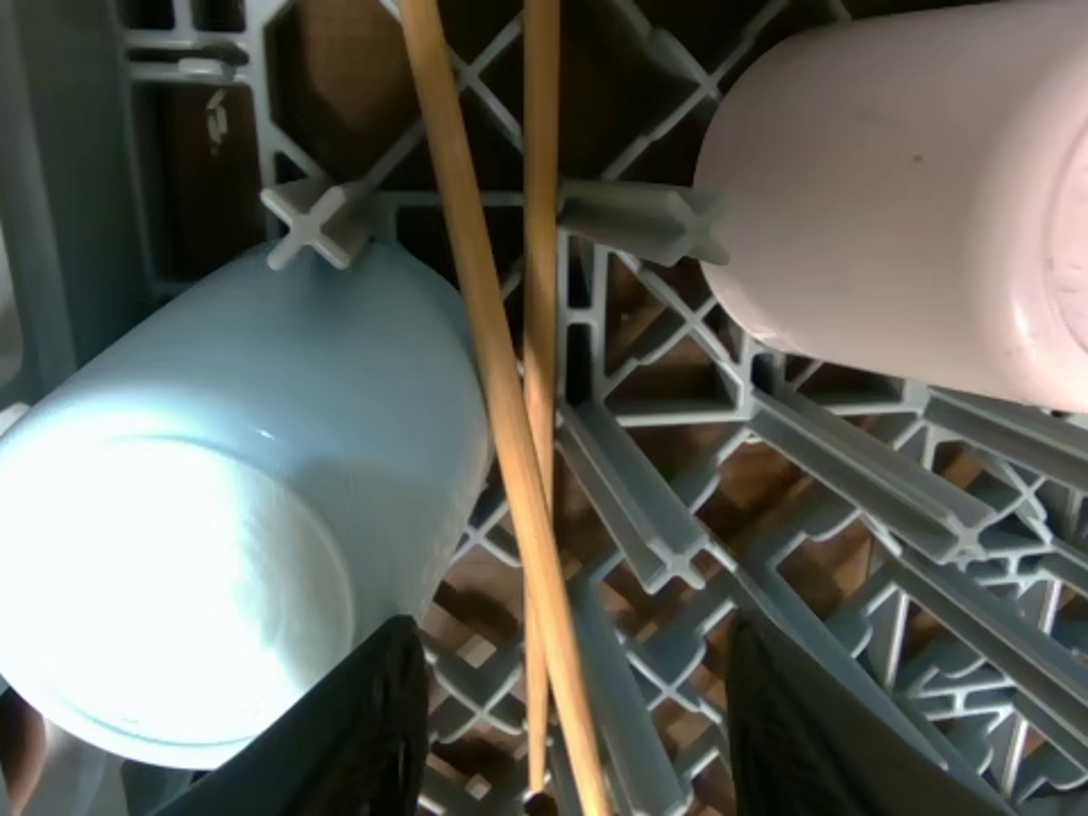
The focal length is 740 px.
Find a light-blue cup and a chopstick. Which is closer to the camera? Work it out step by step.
Light-blue cup: pixel (218, 502), depth ≈ 8.7 cm
Chopstick: pixel (542, 329), depth ≈ 15.3 cm
Depths: 8.7 < 15.3
Answer: light-blue cup
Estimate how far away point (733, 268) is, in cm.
15.6
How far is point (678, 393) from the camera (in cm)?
20.1
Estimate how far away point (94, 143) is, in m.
0.135
